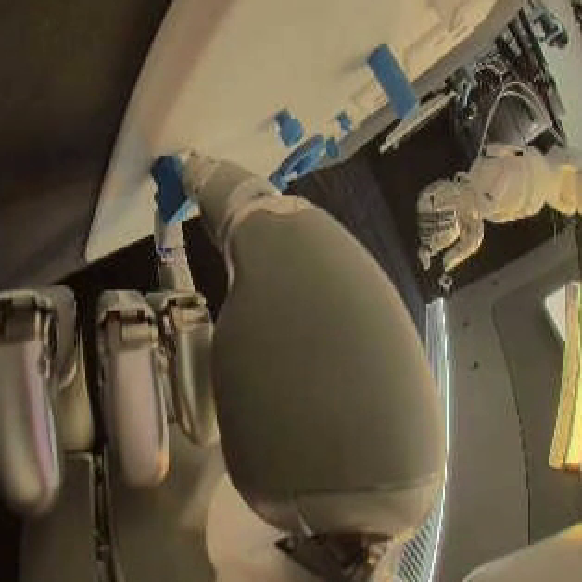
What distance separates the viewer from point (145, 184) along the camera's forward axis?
4.54 inches

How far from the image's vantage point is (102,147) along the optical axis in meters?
0.078

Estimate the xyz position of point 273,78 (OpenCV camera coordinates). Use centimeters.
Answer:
(-0.4, -7.1, 9.0)

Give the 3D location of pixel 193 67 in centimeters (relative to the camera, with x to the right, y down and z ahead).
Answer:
(-2.7, -5.4, 5.8)

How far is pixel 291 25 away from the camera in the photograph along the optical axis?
6.6 centimetres

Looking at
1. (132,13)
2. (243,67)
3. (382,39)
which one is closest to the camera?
(132,13)

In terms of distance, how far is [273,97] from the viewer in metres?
0.104

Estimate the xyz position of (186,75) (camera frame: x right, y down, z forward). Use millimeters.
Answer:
(-30, -53, 60)

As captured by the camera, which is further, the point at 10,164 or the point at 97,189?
the point at 97,189

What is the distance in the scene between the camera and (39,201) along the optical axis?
69 millimetres

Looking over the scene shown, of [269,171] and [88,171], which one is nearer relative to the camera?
[88,171]

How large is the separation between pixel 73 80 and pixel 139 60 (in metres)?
0.024

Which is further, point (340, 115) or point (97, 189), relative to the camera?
point (340, 115)

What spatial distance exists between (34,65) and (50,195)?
6.0cm

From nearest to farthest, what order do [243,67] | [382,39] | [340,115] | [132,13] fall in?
1. [132,13]
2. [243,67]
3. [382,39]
4. [340,115]

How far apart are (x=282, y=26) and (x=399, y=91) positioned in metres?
0.092

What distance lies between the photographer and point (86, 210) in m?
0.102

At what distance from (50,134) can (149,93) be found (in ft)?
0.128

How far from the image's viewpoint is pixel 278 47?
7.4cm

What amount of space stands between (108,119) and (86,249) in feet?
0.323

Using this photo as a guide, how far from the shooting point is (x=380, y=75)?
0.411 feet

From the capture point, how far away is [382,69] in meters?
0.123

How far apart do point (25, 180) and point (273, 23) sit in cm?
10.5
